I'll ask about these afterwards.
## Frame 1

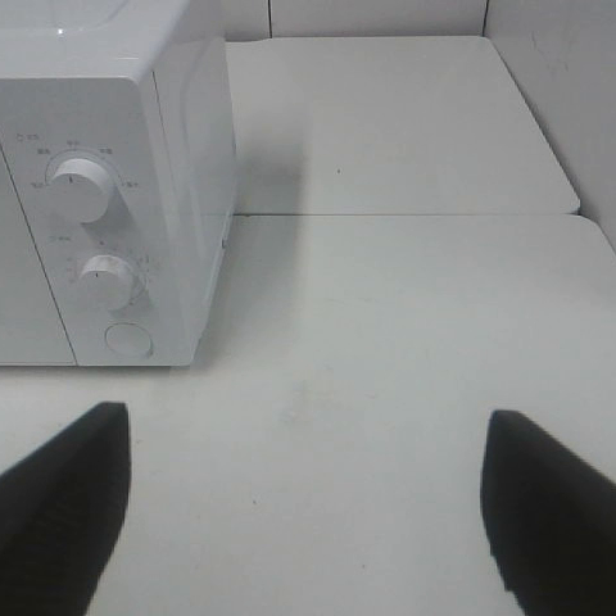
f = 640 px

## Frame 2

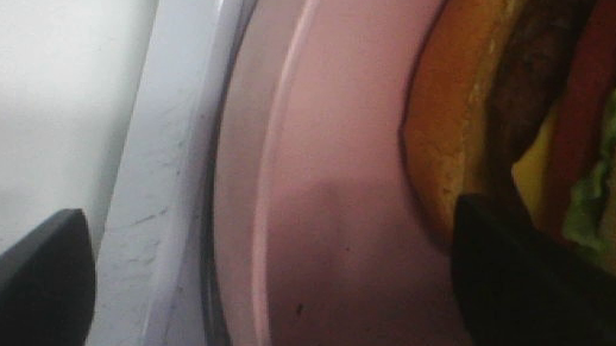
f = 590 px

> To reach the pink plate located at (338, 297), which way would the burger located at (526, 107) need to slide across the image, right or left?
left
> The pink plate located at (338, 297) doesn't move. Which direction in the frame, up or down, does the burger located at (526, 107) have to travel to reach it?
down
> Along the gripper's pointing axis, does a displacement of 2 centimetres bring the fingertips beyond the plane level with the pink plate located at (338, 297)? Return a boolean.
false
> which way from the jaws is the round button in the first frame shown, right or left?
left
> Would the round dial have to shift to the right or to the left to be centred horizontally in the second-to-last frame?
right
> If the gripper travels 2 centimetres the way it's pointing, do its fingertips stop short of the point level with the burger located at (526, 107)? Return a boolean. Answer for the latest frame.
true
